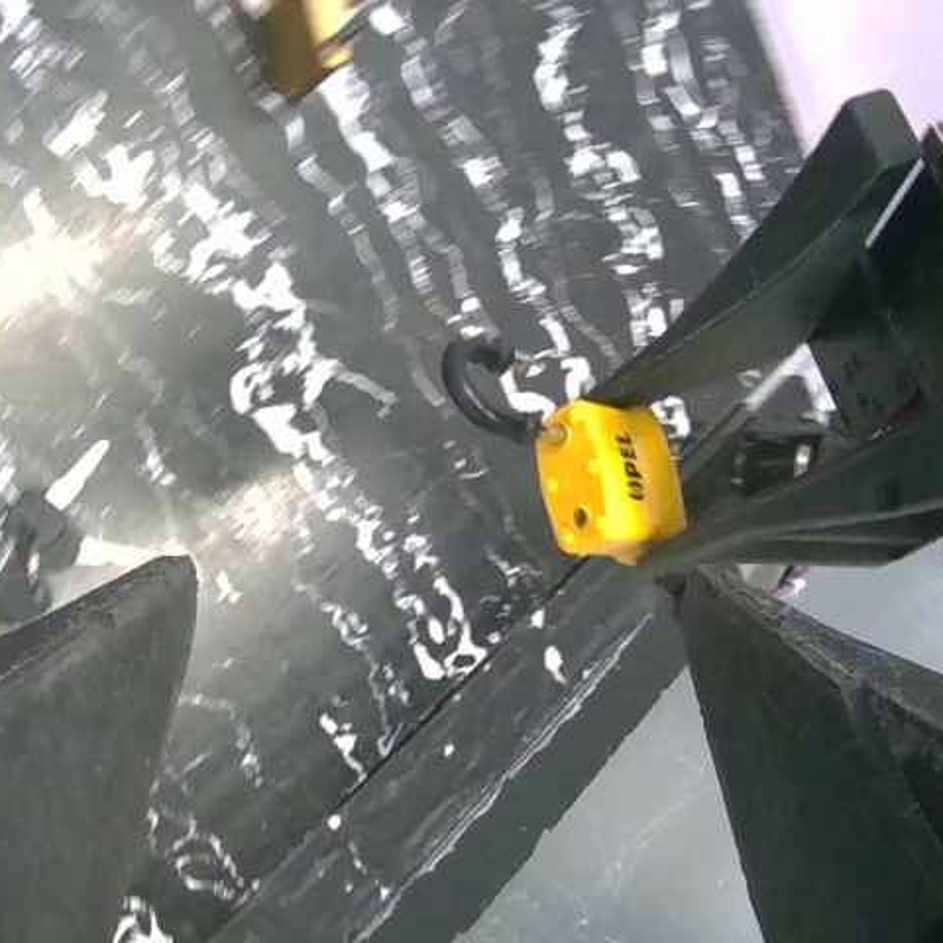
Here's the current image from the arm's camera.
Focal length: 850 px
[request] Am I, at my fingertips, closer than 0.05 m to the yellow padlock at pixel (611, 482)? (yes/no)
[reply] No
